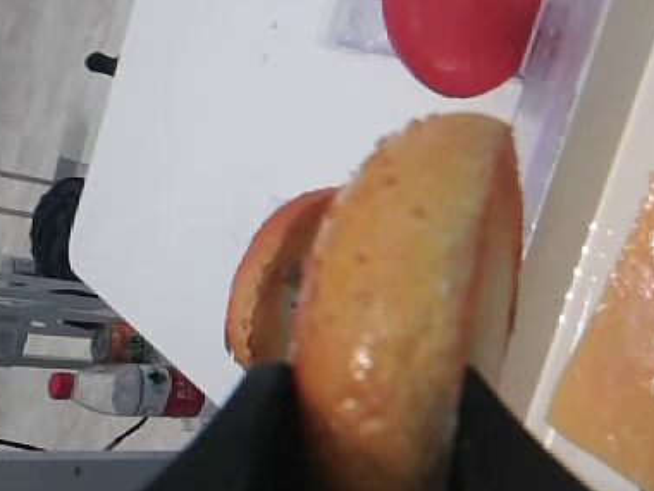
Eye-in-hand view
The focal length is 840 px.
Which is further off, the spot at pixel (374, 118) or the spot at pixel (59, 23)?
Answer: The spot at pixel (59, 23).
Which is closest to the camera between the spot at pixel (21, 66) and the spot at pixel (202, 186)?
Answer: The spot at pixel (202, 186).
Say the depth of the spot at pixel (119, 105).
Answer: 68.4 cm.
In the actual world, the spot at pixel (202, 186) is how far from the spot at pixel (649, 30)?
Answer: 32.8 cm.
